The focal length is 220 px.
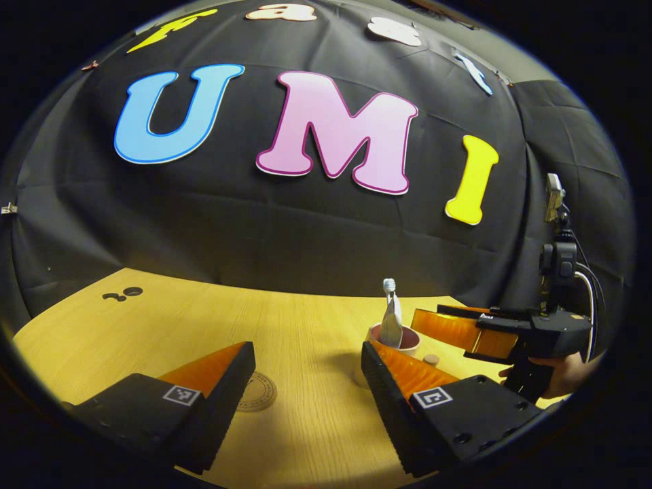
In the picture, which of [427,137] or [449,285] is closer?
[427,137]

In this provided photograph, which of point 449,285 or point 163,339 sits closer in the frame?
point 163,339

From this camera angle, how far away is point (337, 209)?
487 mm

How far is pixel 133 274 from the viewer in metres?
0.416

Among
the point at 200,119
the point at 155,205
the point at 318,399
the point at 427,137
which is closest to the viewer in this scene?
the point at 318,399

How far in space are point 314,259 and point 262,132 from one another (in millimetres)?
354

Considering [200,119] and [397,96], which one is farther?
[397,96]

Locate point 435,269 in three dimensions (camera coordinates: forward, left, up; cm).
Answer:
(60.6, -33.6, -8.6)

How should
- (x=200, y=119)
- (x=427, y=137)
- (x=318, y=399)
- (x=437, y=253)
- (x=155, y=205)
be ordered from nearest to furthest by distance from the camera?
(x=318, y=399) < (x=200, y=119) < (x=155, y=205) < (x=427, y=137) < (x=437, y=253)

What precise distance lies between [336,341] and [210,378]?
1.189 feet

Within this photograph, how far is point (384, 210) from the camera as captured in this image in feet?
1.671

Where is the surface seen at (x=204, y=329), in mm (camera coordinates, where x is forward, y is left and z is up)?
(315, 214, -171)

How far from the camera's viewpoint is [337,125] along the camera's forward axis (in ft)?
1.369

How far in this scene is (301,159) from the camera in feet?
1.405

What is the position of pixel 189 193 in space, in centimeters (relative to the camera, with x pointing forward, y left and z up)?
(39.9, 29.7, 13.1)

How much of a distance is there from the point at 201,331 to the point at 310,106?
1.819 feet

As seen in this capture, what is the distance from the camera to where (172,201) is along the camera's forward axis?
39.5cm

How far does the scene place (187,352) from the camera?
24.1 centimetres

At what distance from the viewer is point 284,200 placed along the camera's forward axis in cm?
45.6

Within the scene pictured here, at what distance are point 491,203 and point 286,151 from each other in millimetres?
660

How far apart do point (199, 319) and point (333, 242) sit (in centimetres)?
35.2

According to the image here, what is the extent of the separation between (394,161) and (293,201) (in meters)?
0.268

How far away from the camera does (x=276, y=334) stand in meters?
0.377
